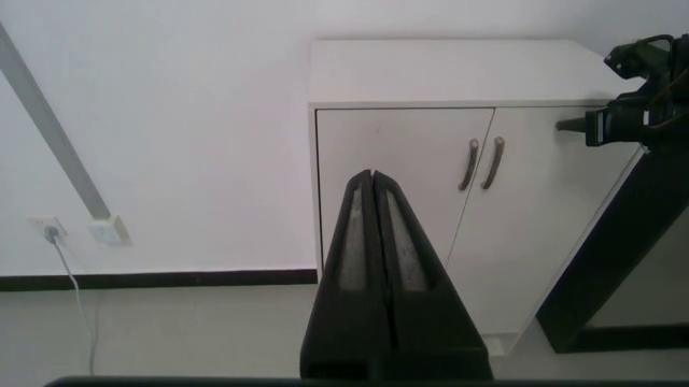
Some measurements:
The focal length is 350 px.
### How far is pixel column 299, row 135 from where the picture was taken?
The depth is 0.779 meters.

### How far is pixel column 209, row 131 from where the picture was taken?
The depth is 0.770 meters.

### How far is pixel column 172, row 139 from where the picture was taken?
The depth is 0.777 meters.

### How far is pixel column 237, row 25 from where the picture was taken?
The depth is 0.636 meters.

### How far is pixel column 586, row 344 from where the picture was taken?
The depth is 0.995 meters.

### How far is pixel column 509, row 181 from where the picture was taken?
The depth is 0.553 meters.

